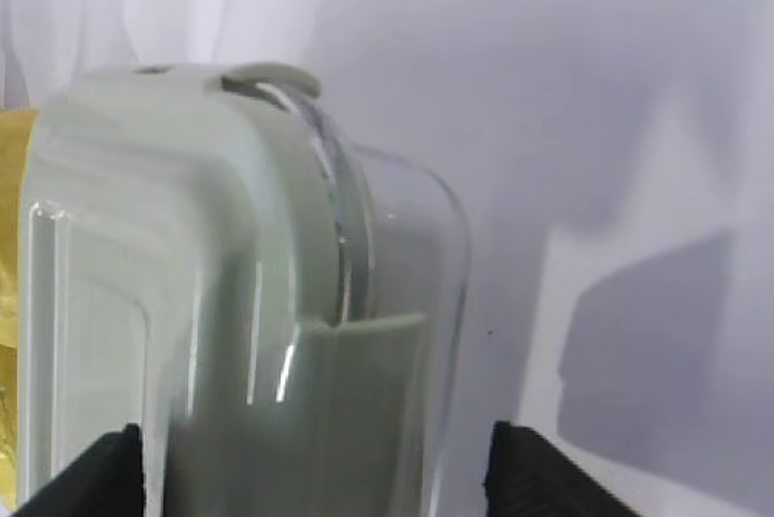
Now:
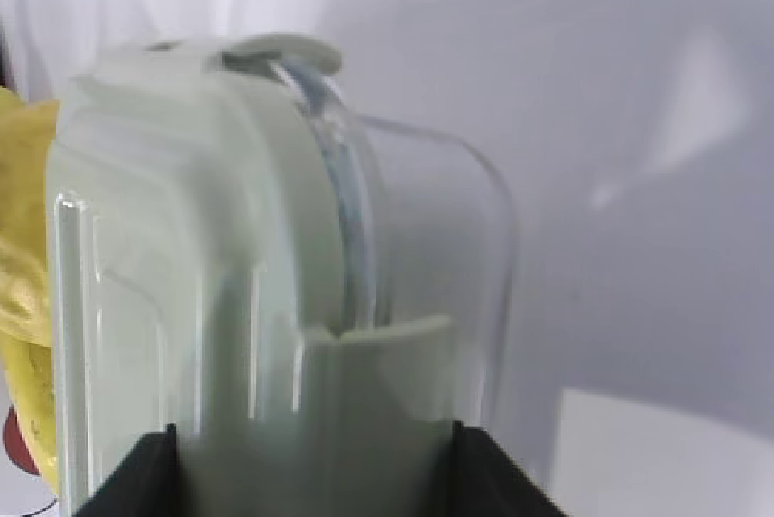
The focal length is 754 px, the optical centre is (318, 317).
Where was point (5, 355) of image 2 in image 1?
out of view
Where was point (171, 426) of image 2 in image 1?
moved
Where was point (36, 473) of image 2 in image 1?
out of view
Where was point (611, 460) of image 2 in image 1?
hidden
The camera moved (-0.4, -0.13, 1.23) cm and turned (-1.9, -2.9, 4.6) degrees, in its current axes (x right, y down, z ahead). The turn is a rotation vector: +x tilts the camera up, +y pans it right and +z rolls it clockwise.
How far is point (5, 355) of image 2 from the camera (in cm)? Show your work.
Same point in image 1: out of view, so can't triangulate
Depth: about 28.2 cm
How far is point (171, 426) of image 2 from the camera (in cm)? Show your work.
Same point in image 1: it moved, so can't triangulate
Depth: about 11.4 cm
